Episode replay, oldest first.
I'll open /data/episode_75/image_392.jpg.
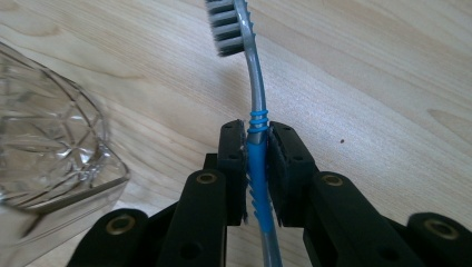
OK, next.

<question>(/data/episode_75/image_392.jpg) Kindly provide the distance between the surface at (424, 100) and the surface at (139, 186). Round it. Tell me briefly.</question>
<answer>Estimated: 17 centimetres.</answer>
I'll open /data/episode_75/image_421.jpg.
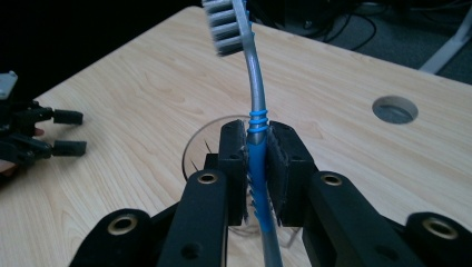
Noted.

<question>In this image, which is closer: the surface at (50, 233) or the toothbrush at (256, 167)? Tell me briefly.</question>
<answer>The toothbrush at (256, 167) is the nearer one.</answer>
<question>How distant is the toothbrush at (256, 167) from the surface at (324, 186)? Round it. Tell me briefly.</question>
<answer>Looks like 3 centimetres.</answer>
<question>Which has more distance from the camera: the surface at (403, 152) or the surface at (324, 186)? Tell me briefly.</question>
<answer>The surface at (403, 152) is further away.</answer>
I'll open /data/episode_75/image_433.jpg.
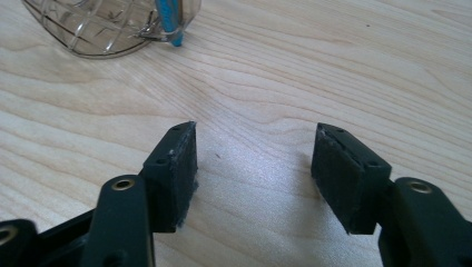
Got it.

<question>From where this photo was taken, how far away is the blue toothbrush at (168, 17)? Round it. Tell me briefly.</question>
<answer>Roughly 12 centimetres from the viewpoint.</answer>
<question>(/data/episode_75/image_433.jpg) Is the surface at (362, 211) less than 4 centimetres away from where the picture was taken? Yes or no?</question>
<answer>No</answer>
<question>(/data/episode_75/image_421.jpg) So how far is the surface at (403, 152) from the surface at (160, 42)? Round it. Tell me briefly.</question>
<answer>Roughly 50 centimetres.</answer>
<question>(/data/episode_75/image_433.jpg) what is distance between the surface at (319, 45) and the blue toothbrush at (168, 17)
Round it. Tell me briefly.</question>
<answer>Looks like 9 centimetres.</answer>
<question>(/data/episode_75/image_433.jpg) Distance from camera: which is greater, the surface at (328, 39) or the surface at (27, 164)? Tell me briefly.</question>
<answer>The surface at (328, 39) is deeper.</answer>
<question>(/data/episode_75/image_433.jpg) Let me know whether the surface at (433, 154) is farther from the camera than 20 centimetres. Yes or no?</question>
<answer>No</answer>
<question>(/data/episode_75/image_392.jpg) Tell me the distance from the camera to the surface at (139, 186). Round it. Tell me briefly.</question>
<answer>I'd estimate 14 centimetres.</answer>
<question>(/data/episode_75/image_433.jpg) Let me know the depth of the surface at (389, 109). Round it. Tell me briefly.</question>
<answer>The camera is 13 centimetres from the surface at (389, 109).</answer>
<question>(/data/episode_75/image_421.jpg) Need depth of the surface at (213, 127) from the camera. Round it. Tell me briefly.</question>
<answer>I'd estimate 21 centimetres.</answer>
